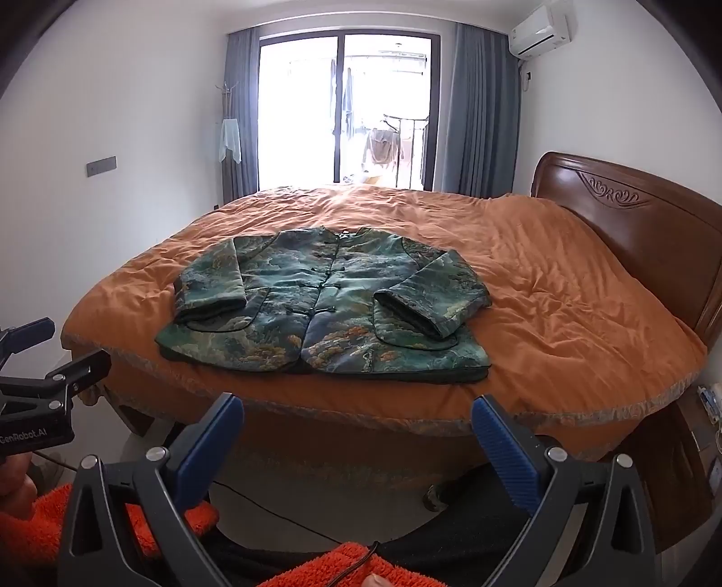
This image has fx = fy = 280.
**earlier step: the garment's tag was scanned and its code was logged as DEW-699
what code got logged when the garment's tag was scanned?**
DEW-699

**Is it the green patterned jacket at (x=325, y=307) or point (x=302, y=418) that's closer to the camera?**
point (x=302, y=418)

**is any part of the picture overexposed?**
yes, the view through the glass doors at the back is blown out and very bright.

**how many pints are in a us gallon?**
8 pints

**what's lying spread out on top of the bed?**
a green patterned jacket is laid out on the bed.

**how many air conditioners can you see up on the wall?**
there's one air conditioner.

